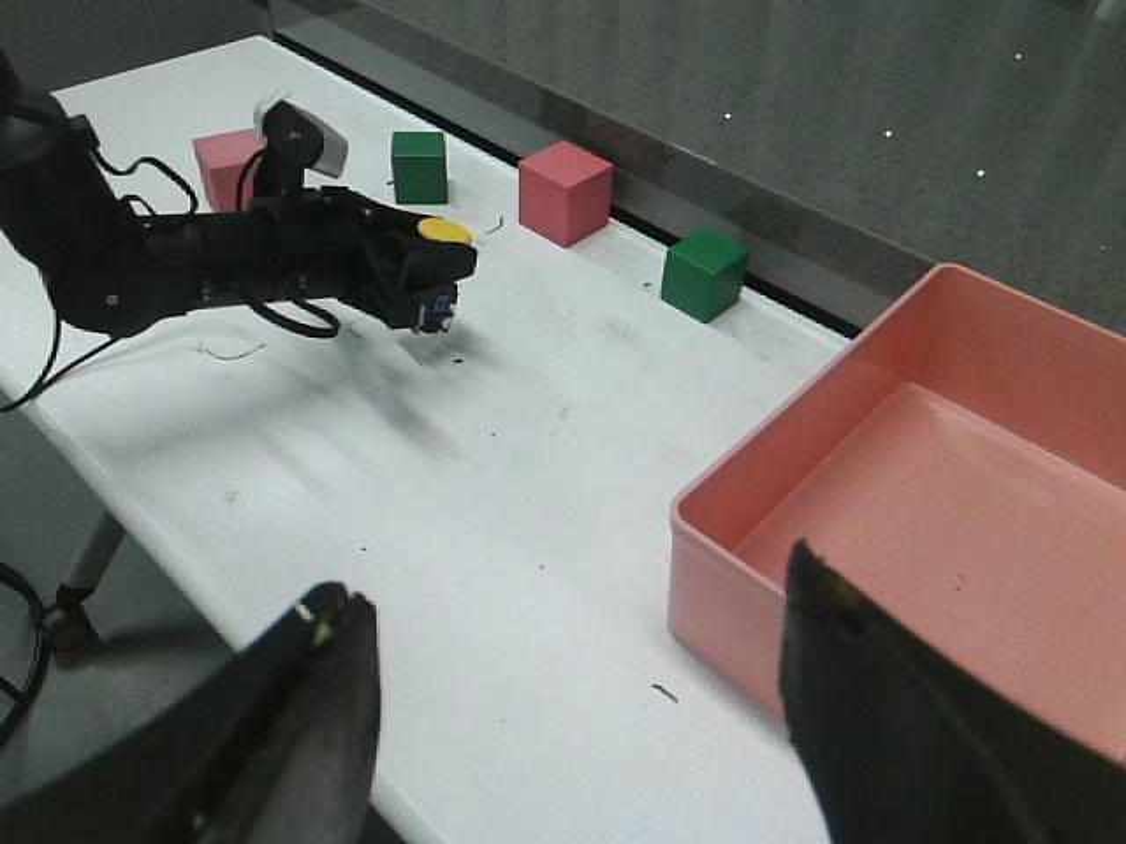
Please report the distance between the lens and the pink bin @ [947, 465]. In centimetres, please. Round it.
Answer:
59cm.
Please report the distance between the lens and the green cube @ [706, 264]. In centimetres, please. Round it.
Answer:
67cm.
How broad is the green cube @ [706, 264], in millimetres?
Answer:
67mm.
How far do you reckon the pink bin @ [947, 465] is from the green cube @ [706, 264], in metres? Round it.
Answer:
0.23m.
